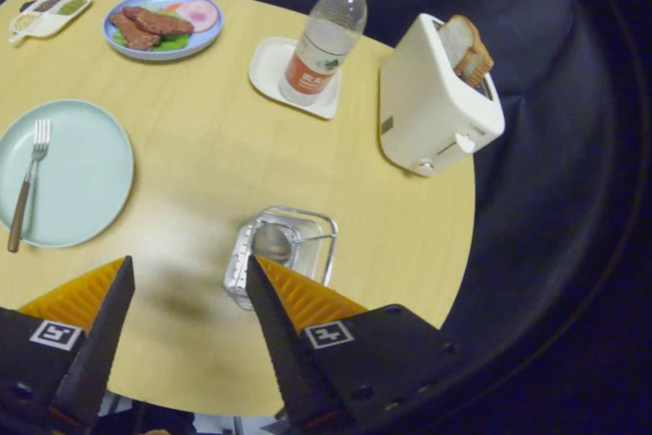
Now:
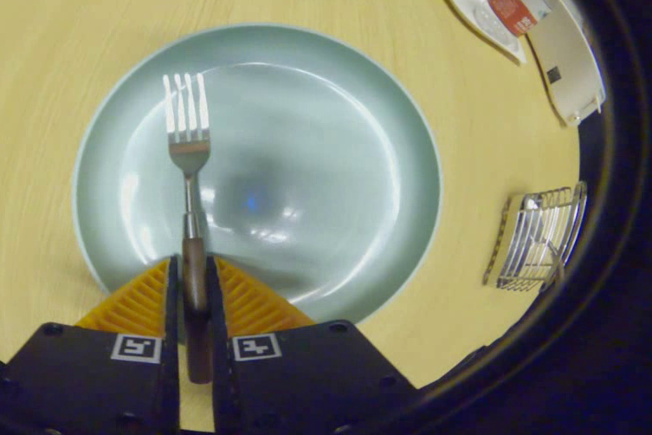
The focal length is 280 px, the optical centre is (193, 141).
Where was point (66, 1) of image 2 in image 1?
[17, 70]
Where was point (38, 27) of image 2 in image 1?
[1, 83]
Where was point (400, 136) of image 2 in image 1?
[124, 160]
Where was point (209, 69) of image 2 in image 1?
[52, 120]
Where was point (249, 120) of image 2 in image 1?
[59, 144]
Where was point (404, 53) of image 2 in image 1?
[171, 115]
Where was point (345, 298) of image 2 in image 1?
[75, 237]
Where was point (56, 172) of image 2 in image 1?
out of view
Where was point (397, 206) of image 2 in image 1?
[113, 196]
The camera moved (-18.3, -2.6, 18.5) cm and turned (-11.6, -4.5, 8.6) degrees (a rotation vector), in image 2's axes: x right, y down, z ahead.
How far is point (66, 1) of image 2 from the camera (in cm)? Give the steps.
Same point in image 1: (17, 70)
Lens distortion: too large to triangulate
Depth ≈ 21.4 cm
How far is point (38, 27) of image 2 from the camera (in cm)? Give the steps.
Same point in image 1: (1, 83)
Lens distortion: too large to triangulate
Depth ≈ 20.8 cm
